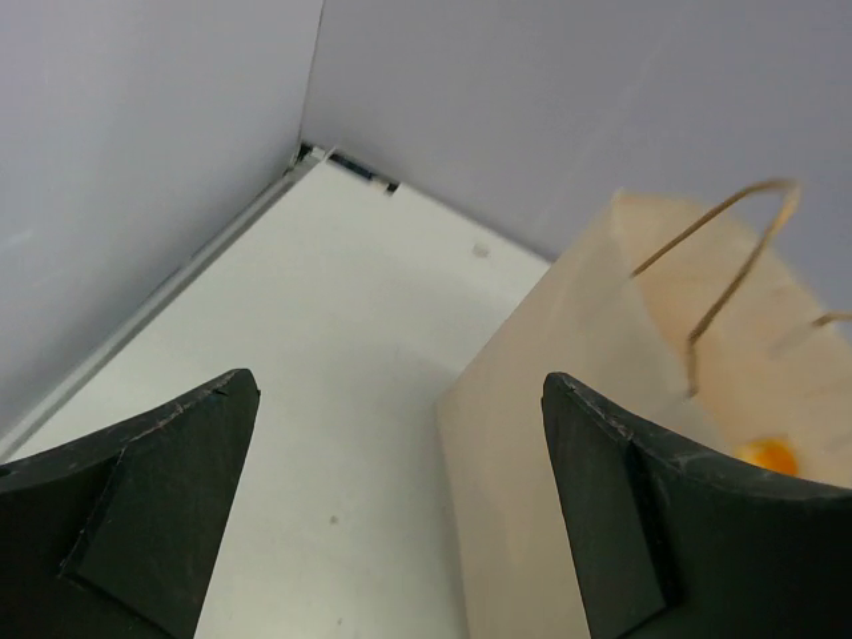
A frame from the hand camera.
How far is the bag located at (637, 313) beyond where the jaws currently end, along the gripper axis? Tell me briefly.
Roughly 10.5 centimetres ahead of the tips.
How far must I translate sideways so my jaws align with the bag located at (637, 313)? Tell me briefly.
Roughly 12.6 centimetres to the right for the bag located at (637, 313).
